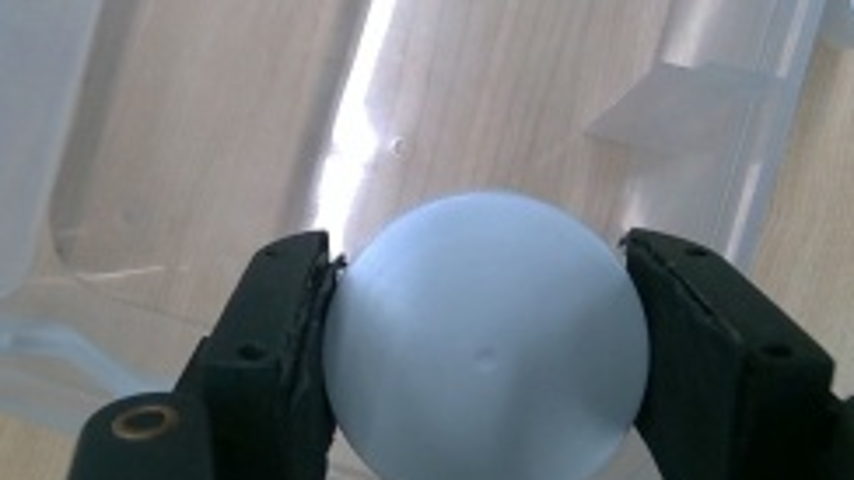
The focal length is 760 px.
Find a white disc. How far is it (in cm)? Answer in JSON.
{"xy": [484, 345], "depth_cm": 8.4}
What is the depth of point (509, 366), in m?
0.084
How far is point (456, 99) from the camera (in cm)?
23.9
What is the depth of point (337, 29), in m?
0.241
